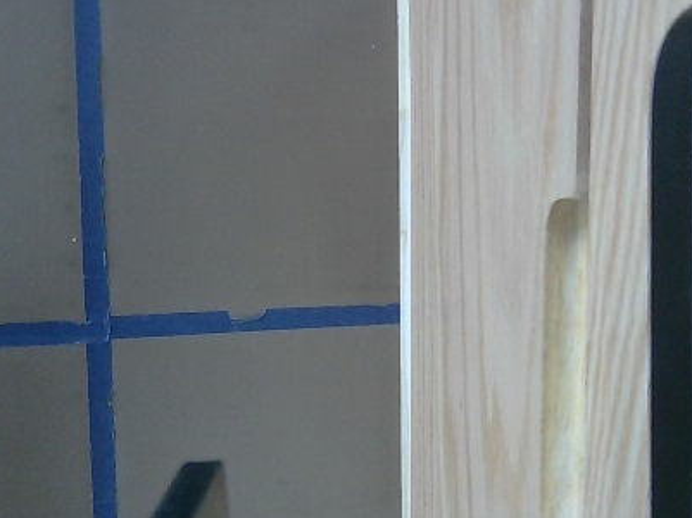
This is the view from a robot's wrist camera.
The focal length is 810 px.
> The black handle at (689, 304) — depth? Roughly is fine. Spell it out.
Thirteen centimetres.
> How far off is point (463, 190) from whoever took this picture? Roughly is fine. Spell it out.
Thirty centimetres.
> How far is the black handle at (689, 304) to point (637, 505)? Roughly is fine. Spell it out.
Nine centimetres.
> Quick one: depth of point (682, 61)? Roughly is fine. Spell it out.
Fourteen centimetres.
